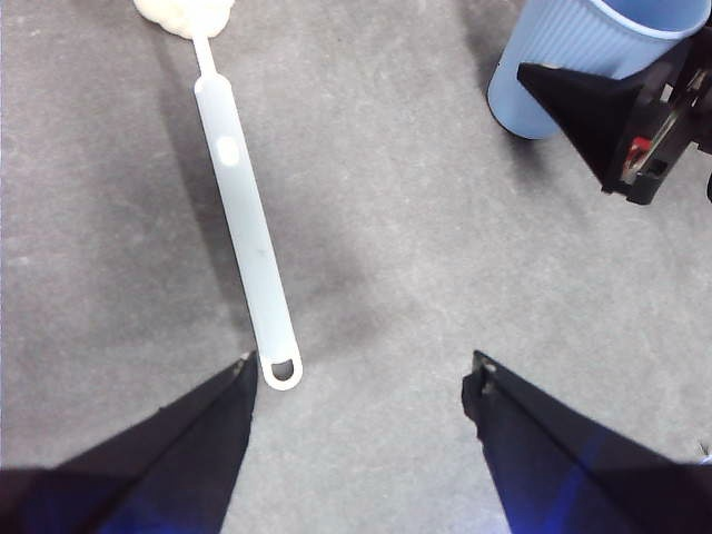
If I'm looking through this camera, how far away is the grey handle near 246,239?
Maybe 25.2 centimeters.
What's the depth to the cup near 556,57?
Somewhere near 26.7 centimeters.
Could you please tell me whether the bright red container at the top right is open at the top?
The container at the top right is open at the top, but it is light blue rather than red.
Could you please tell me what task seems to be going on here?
Gripping or moving a container
In this image, which is closer: the spot at pixel 263,139 or the spot at pixel 111,413?
The spot at pixel 111,413 sits closer.
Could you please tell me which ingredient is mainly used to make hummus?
Chickpeas
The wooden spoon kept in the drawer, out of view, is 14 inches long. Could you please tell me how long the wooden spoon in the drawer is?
14 inches
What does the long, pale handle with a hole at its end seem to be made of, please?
It seems to be made of smooth plastic.
